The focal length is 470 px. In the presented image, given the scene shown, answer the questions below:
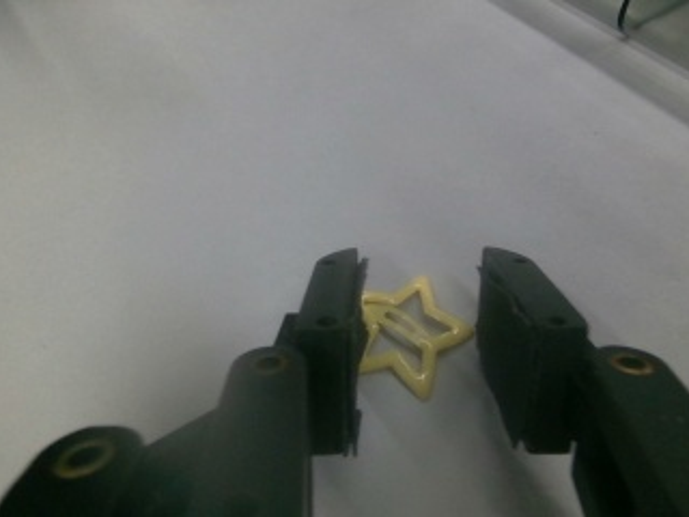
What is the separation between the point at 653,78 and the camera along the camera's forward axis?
0.146 m

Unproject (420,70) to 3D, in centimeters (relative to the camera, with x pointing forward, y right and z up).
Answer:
(16.1, 2.7, 6.6)

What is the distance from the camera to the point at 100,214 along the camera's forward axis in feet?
0.474

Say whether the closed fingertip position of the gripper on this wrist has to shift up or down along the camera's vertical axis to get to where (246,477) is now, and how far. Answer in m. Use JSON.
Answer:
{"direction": "down", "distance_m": 0.017}

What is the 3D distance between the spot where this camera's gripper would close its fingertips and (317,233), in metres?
0.034

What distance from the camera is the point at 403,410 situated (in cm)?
10.3

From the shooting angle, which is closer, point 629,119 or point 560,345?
point 560,345

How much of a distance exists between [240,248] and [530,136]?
0.304 ft

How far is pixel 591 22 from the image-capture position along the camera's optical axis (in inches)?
6.43

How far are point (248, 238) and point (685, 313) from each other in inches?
4.44

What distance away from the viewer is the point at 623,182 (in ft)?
0.415

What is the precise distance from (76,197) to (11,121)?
0.050 metres

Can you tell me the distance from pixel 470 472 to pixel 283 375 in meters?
0.053

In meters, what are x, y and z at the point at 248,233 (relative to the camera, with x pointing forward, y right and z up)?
(0.134, -0.027, 0.007)

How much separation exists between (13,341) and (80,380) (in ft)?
0.078

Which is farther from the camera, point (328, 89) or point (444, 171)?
point (328, 89)

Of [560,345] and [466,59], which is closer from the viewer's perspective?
[560,345]

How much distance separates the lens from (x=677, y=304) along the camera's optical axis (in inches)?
4.19

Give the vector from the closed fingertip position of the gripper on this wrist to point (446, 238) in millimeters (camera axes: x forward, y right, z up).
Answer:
(13, 11, 12)

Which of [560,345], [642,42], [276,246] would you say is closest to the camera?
[560,345]

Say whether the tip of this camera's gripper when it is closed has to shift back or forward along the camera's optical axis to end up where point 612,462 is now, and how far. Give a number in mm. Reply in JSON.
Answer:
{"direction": "back", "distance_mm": 61}

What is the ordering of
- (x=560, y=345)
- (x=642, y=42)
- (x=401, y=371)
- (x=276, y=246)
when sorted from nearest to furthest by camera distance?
(x=560, y=345) → (x=401, y=371) → (x=276, y=246) → (x=642, y=42)

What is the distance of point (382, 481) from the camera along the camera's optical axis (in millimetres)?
96

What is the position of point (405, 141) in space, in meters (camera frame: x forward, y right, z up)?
(0.145, 0.019, 0.037)

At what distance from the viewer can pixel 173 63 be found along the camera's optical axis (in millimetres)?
180

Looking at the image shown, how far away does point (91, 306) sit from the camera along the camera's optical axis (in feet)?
0.420

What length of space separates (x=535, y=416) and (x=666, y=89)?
132mm
